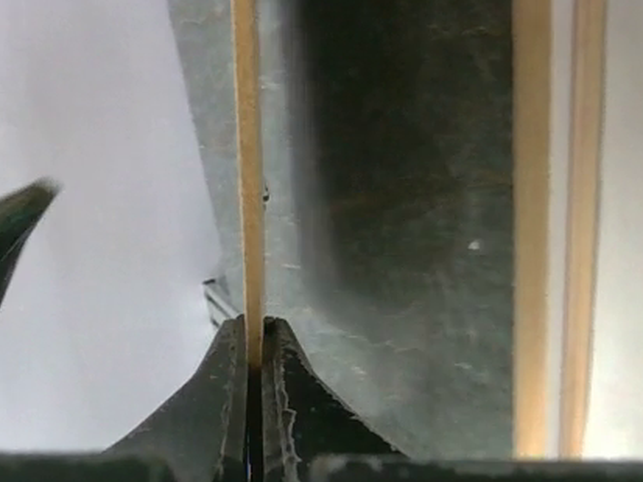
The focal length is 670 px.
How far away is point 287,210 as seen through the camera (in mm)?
458

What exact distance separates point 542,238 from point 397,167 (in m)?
0.10

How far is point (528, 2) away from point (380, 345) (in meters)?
0.23

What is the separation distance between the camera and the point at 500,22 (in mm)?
236

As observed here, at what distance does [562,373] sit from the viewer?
0.800ft

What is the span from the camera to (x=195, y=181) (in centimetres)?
70.1

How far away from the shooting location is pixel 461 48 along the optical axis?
25.7cm

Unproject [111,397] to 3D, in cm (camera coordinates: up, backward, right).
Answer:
(-17.1, -71.3, -23.0)

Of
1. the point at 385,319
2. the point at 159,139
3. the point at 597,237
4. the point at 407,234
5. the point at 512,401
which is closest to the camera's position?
the point at 597,237

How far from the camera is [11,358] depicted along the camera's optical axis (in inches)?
25.64

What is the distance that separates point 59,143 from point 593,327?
533 millimetres

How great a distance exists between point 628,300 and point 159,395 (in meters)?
0.61

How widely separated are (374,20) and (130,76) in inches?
15.91

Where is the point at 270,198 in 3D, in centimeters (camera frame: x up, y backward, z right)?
(3.0, -47.9, -3.7)

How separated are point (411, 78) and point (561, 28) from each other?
3.45 inches

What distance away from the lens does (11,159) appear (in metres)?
0.61

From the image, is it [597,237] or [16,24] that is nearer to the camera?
[597,237]

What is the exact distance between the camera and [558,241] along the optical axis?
227 millimetres

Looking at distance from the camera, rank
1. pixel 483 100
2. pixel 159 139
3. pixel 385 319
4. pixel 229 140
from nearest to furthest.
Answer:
pixel 483 100, pixel 385 319, pixel 229 140, pixel 159 139

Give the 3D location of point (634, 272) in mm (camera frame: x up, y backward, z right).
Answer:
(-10, -216, 96)

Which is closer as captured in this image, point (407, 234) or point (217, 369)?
point (217, 369)

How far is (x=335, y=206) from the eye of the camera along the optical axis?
0.39 m

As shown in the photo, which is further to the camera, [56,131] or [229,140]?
[56,131]
